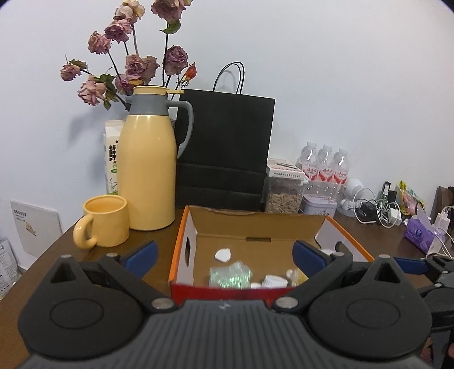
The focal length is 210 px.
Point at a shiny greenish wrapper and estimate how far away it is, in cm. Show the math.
Pixel: (230, 274)
Edge pixels: (209, 273), (252, 276)
Span in pixels = sqrt((252 - 209)^2 + (276 - 273)^2) = 43 px
True span: about 5.8 cm
Distance from the camera = focal length * true span / span in pixels = 210 * 5.8 / 43 = 28.3 cm
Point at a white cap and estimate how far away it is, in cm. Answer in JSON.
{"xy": [223, 255], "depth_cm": 38.1}
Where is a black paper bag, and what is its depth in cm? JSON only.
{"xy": [224, 150], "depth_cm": 55.1}
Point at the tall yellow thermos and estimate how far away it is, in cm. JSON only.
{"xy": [147, 167], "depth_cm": 40.6}
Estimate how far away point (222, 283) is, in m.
0.255
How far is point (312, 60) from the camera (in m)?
0.567
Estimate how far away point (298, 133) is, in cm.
64.7
